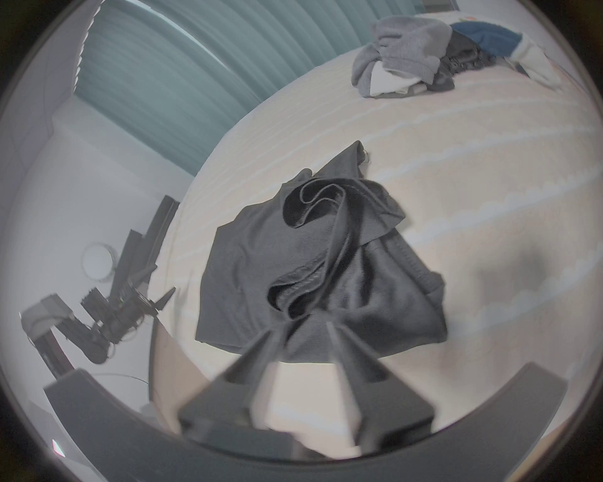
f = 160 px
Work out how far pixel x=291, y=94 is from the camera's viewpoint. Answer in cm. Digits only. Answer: 59.3
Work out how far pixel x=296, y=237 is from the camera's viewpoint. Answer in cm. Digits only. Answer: 15.4
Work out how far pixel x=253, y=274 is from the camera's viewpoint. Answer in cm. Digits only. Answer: 17.7
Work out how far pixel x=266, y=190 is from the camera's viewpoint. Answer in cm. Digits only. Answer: 28.5
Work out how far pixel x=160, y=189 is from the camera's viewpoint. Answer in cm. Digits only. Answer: 173.6
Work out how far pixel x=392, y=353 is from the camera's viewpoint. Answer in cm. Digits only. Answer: 9.0
